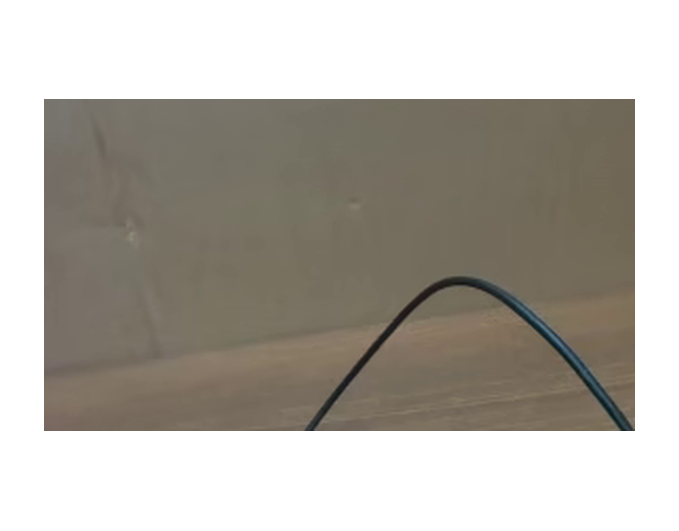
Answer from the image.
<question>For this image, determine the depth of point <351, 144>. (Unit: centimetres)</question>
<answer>approx. 59.2 centimetres</answer>
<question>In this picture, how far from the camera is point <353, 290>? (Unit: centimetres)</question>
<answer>approx. 62.8 centimetres</answer>
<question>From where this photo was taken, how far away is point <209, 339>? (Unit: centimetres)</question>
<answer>approx. 64.4 centimetres</answer>
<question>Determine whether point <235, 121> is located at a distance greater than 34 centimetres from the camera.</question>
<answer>yes</answer>
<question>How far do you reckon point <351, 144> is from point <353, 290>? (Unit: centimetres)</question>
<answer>approx. 12.9 centimetres</answer>
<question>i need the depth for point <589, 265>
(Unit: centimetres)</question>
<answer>approx. 61.6 centimetres</answer>
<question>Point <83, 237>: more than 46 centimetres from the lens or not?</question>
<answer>yes</answer>
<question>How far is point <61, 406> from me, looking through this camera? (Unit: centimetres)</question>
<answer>approx. 58.3 centimetres</answer>
